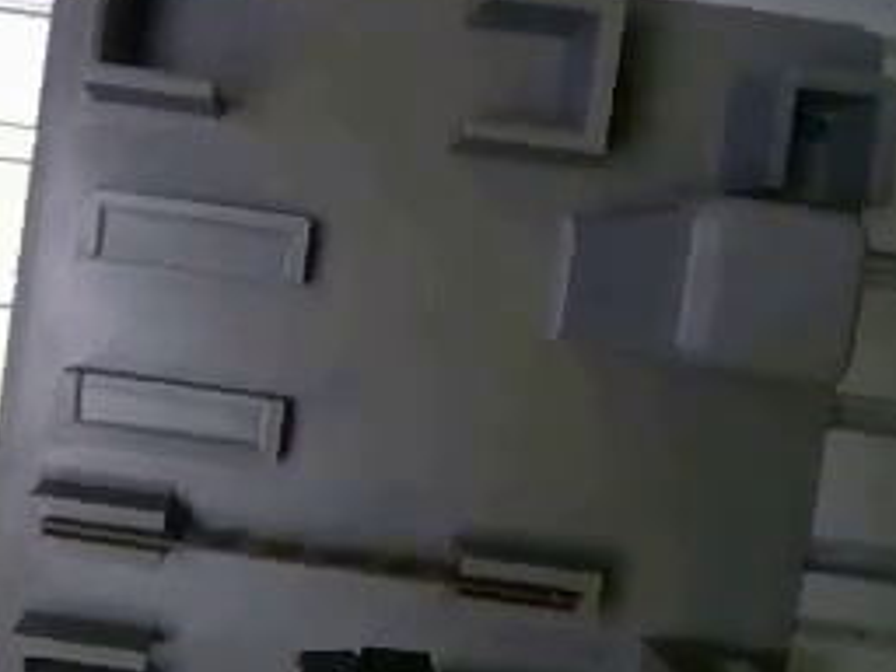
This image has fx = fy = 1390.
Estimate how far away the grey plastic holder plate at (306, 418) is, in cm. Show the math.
Actual span: about 21.6 cm
Edges: (14, 302), (826, 414)
Apparent span = sqrt((826 - 14)^2 + (414 - 302)^2) = 820 px
Depth = focal length * actual span / apparent span = 1390 * 21.6 / 820 = 36.6 cm
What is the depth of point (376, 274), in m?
0.36
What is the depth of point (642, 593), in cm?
36.5
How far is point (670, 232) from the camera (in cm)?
24.4
